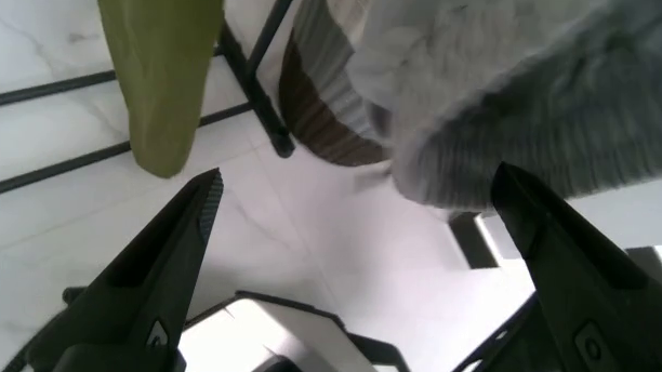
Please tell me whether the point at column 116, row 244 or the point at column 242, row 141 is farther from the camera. The point at column 242, row 141.
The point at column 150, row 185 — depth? About 0.661 m.
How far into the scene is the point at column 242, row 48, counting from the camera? About 0.827 m.
